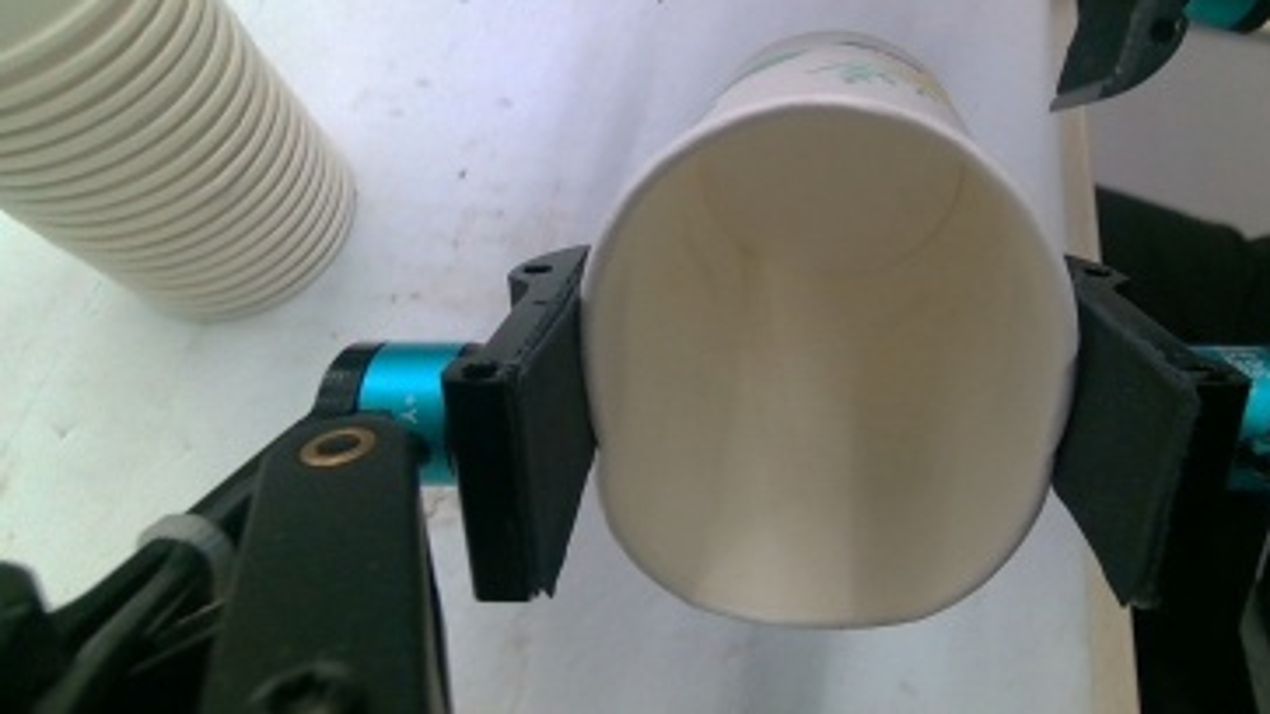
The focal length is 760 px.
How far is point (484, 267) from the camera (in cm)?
23.8
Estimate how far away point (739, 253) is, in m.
0.145
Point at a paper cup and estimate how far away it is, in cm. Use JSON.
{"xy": [830, 316], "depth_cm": 13.8}
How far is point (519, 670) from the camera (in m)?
0.188
